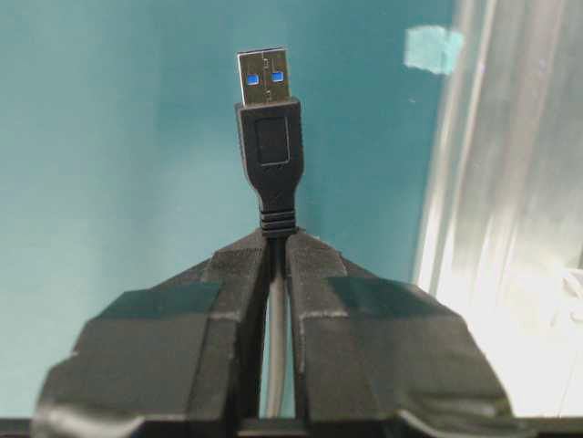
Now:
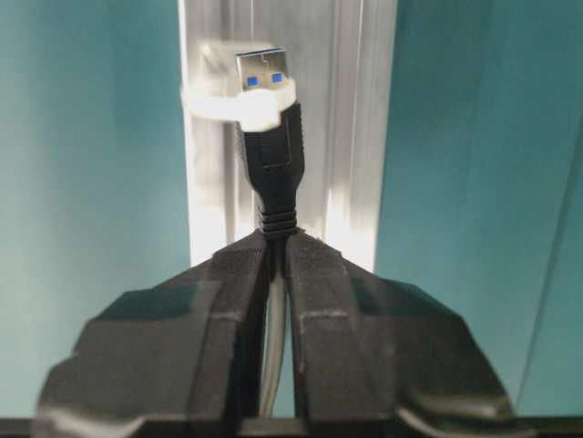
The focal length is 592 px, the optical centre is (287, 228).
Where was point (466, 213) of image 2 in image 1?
out of view
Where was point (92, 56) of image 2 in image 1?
out of view
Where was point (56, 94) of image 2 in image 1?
out of view
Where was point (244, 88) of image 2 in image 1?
moved
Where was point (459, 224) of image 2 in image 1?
out of view
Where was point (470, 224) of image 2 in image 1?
out of view
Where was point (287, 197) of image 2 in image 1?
moved
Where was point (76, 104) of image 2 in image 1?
out of view
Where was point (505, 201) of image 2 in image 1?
out of view
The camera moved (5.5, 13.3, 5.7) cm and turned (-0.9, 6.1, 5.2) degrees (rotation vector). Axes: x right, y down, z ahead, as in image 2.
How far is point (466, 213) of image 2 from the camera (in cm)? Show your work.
Same point in image 1: out of view, so can't triangulate
Depth by eye ≈ 22.4 cm
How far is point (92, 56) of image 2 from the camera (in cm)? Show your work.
Same point in image 1: out of view, so can't triangulate
Depth by eye ≈ 17.9 cm
